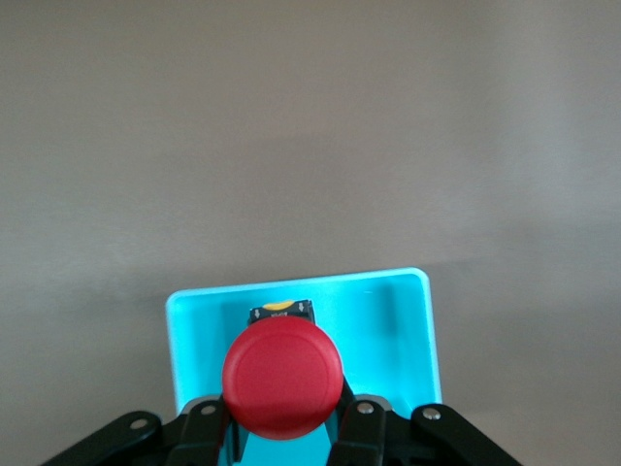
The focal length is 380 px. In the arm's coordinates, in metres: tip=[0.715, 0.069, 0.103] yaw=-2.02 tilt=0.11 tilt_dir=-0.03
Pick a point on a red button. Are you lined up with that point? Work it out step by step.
Red button: at (282, 379)
Spot straight below the gripper: (289, 379)
Offset right in the image ≈ 0.003 m
Offset up in the image ≈ 0.017 m
Image right, in the arm's axes = (cos(yaw), sin(yaw)) = (cos(-2.02), sin(-2.02)) = (-0.434, -0.901)
Image up, in the arm's axes = (-sin(yaw), cos(yaw)) = (0.901, -0.434)
Move = offset right × image right + offset up × image up = 0.003 × (-0.434, -0.901) + 0.017 × (0.901, -0.434) = (0.014, -0.010) m
New position = tip + move = (0.715, 0.069) + (0.014, -0.010) = (0.729, 0.059) m
Distance to move = √(0.014² + (-0.010)²) = 0.017 m
Lined up (within 0.02 m)? 0.017 < 0.02, so yes
